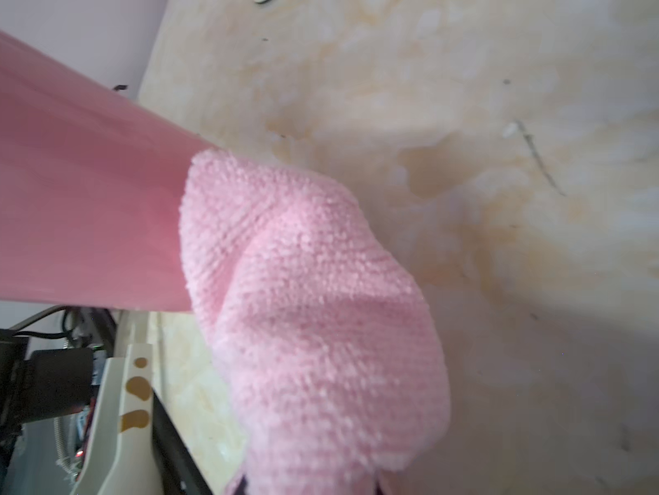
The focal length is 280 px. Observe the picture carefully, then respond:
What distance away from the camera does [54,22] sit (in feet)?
1.341

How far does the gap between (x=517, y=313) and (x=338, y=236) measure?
92mm

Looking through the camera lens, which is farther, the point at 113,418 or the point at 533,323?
the point at 113,418

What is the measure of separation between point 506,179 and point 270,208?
10.9 centimetres

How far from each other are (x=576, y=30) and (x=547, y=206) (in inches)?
2.73

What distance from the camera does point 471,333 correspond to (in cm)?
11.9

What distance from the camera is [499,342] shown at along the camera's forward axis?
0.373 feet

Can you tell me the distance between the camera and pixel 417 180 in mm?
144

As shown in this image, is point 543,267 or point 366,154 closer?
point 543,267

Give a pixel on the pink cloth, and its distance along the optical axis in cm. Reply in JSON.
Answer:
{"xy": [308, 300], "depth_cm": 5.4}

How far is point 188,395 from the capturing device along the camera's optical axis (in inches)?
8.57

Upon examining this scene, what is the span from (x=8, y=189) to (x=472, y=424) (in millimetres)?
157

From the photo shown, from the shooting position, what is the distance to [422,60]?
155 mm

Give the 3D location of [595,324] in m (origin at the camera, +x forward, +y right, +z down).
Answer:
(0.101, 0.088, 0.024)

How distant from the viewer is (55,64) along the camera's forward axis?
2.52 inches

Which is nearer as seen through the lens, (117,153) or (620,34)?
(117,153)

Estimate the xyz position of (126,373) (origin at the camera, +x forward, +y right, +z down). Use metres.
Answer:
(0.225, -0.173, 0.100)

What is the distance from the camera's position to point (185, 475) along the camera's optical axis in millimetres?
197
